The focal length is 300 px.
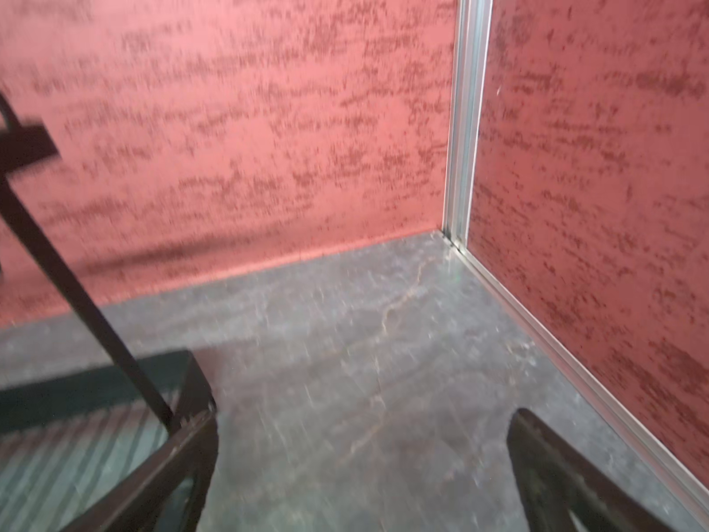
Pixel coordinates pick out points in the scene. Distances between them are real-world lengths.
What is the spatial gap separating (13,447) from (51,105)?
0.33 m

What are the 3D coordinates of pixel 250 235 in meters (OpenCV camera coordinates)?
(-0.163, -0.045, 0.471)

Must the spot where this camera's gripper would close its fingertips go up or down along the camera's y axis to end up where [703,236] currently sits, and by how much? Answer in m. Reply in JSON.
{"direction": "up", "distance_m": 0.068}

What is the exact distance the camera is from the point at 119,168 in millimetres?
385

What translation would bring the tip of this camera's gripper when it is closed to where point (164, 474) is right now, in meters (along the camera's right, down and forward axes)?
(-0.047, 0.000, -0.019)

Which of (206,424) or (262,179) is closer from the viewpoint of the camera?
(206,424)

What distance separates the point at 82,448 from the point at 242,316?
0.18 meters

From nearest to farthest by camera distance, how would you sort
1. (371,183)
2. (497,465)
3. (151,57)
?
(497,465) < (151,57) < (371,183)

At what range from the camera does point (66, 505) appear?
0.24 metres

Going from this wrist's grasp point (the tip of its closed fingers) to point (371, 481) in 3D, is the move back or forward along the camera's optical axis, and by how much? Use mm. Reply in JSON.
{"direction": "forward", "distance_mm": 136}

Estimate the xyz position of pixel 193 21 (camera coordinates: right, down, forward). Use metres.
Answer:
(-0.179, -0.254, 0.328)

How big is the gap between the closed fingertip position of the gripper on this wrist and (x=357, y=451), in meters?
0.18

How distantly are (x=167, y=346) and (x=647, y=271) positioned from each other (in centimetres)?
49.6

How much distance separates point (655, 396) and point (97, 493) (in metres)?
0.48

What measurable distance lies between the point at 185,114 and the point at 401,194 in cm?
32.0

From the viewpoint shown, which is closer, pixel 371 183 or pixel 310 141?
pixel 310 141

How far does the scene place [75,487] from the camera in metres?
0.25

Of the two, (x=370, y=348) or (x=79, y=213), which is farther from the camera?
(x=79, y=213)

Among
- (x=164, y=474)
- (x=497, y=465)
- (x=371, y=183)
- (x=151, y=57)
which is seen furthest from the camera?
(x=371, y=183)

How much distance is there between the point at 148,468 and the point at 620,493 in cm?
10.5

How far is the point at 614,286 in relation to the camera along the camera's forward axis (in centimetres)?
28.3

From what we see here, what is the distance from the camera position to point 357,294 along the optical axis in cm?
40.2

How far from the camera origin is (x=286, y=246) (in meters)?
0.49

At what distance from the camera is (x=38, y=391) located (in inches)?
10.06

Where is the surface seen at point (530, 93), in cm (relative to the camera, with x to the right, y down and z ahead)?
(20.0, -18.3, 33.2)

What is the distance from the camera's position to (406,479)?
23.0cm

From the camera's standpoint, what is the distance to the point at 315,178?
448 millimetres
